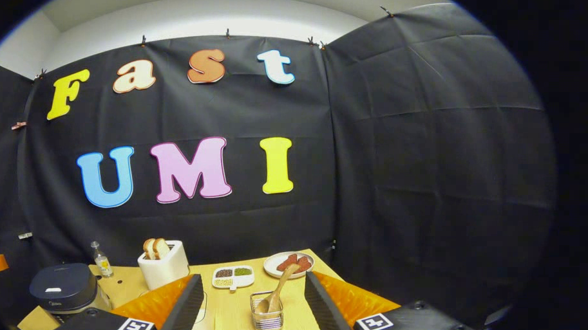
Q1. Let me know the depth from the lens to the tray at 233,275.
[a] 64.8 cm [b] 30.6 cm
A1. a

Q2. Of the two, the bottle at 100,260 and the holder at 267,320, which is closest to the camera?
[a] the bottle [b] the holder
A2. b

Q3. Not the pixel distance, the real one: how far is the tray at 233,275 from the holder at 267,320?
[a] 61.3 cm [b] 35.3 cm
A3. b

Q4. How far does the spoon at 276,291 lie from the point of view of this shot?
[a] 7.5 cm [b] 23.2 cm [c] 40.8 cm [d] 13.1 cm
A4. c

